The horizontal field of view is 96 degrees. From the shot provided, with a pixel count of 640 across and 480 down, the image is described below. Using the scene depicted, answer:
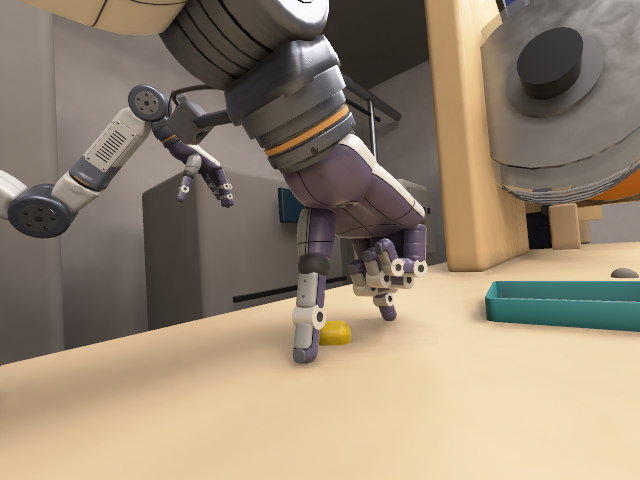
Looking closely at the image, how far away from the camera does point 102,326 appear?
2038 mm

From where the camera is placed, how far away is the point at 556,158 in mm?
689

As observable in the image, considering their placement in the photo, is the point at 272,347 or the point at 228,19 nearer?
the point at 228,19

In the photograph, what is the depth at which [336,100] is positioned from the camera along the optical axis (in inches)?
6.20

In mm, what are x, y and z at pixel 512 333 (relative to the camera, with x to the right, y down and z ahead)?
(142, 69, 211)

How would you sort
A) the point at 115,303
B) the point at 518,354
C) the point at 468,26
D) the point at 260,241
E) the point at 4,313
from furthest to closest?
the point at 115,303
the point at 260,241
the point at 4,313
the point at 468,26
the point at 518,354

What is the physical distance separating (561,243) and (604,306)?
142.3cm

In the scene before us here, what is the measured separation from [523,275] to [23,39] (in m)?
1.475

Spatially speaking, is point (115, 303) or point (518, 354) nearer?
point (518, 354)

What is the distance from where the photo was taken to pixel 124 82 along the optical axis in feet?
7.427

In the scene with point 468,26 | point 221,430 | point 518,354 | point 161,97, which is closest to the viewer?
point 221,430

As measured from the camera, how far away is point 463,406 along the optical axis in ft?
0.402

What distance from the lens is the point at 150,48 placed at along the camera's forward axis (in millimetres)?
2431

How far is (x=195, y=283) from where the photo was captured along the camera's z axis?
1.390 metres

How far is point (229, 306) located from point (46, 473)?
1.392 meters

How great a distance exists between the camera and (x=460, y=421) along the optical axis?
11.2 centimetres

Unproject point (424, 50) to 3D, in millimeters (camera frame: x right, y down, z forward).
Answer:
(1450, -2630, 3982)

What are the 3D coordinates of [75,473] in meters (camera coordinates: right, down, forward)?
(-0.084, 0.080, 0.099)

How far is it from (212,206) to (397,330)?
131.9 centimetres

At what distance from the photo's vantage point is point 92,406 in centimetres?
14.5

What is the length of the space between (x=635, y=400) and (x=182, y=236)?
159.6cm

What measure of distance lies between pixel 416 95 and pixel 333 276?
359.2 cm

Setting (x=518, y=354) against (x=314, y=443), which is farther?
(x=518, y=354)
